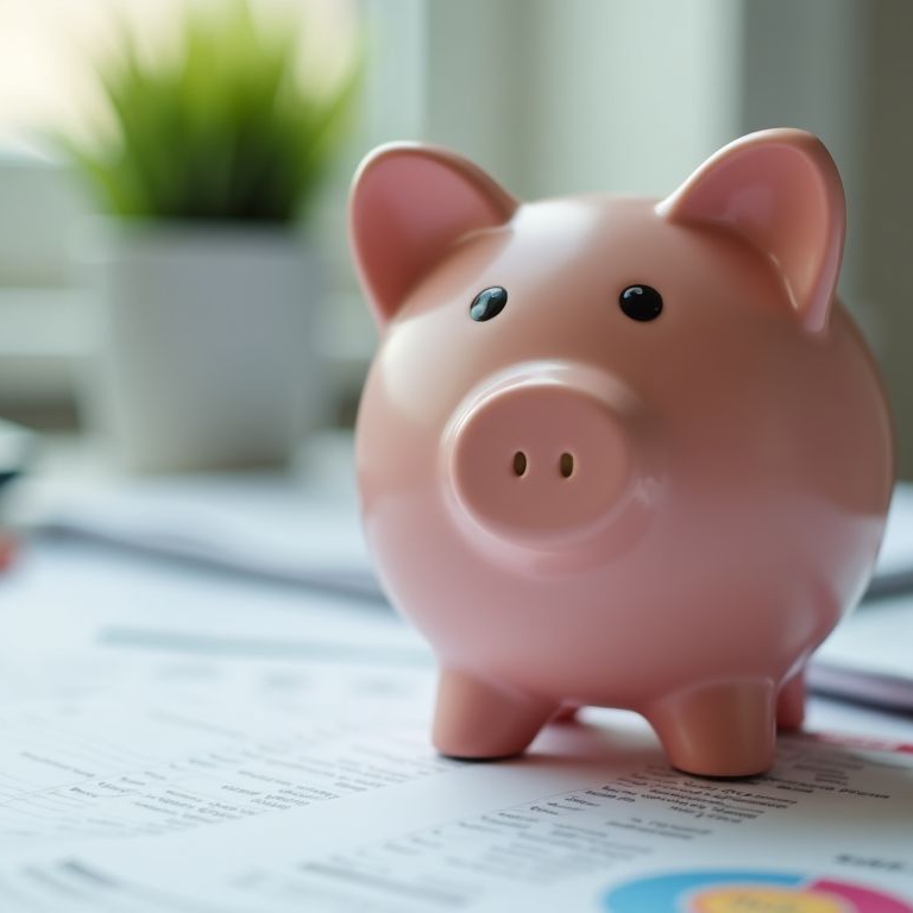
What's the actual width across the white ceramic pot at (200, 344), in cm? 8.1 cm
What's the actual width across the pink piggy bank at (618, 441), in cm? 11.0 cm
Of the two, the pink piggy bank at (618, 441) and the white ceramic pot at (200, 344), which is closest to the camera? The pink piggy bank
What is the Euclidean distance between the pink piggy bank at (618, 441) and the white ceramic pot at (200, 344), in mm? 392 mm
